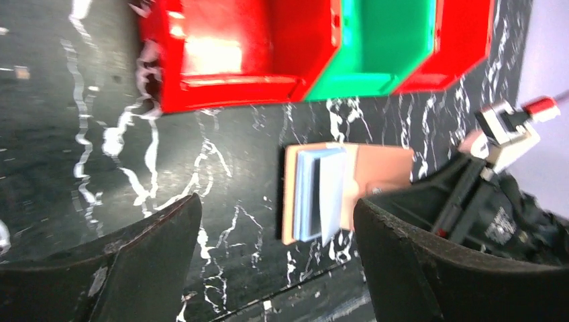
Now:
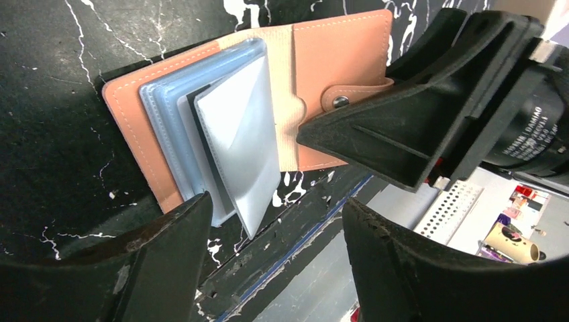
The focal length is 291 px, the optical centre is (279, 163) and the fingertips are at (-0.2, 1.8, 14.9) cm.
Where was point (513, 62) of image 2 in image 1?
[474, 178]
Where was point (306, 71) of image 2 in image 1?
[362, 169]
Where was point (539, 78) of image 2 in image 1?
[490, 188]
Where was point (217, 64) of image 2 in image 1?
[326, 151]
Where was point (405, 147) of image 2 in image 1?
[419, 218]
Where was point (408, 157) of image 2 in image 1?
[421, 224]
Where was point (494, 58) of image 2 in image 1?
[463, 174]
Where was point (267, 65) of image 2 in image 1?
[345, 159]
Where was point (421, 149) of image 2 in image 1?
[428, 220]
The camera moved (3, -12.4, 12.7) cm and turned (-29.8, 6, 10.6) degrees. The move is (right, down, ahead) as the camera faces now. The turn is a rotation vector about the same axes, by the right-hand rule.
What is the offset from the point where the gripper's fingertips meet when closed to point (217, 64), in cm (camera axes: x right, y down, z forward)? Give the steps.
Match in image 1: (326, 151)
Lens distortion: small
Without the rotation = (326, 151) rotated by (29.8, -6, -10.6) degrees = (281, -26)
Parallax in y = -26 - 64 = -90 px
Pixels from centre = -26 - 163 = -189 px
Depth = (focal length × move down - pixels from centre × move ahead) / parallax = (291 × (-12.4) - (-189) × 12.7) / (-90) = (-3608.4 - (-2400.3)) / (-90) = -1208.1 / (-90) = 13.4 cm
Right of the camera = (x - centre x) × depth / focal length = (217 - 279) × 13.4 / 291 = -2.9 cm
Down from the camera = (y - centre y) × depth / focal length = (64 - 163) × 13.4 / 291 = -4.6 cm
From the fingertips = (right, down, depth) - fingertips = (-2.9, -4.6, 13.4) - (-0.2, 1.8, 14.9) = (-2.7, -6.4, -1.5) cm
Would closing now pinch that exact spot? no
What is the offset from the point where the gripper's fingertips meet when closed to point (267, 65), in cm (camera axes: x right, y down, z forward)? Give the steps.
Match in image 1: (345, 159)
Lens distortion: small
Without the rotation = (345, 159) rotated by (29.8, -6, -10.6) degrees = (304, -18)
Parallax in y = -18 - 65 = -83 px
Pixels from centre = -18 - 163 = -181 px
Depth = (focal length × move down - pixels from centre × move ahead) / parallax = (291 × (-12.4) - (-181) × 12.7) / (-83) = (-3608.4 - (-2298.7)) / (-83) = -1309.7 / (-83) = 15.8 cm
Right of the camera = (x - centre x) × depth / focal length = (267 - 279) × 15.8 / 291 = -0.7 cm
Down from the camera = (y - centre y) × depth / focal length = (65 - 163) × 15.8 / 291 = -5.3 cm
From the fingertips = (right, down, depth) - fingertips = (-0.7, -5.3, 15.8) - (-0.2, 1.8, 14.9) = (-0.5, -7.1, 0.9) cm
Would closing now pinch that exact spot? no
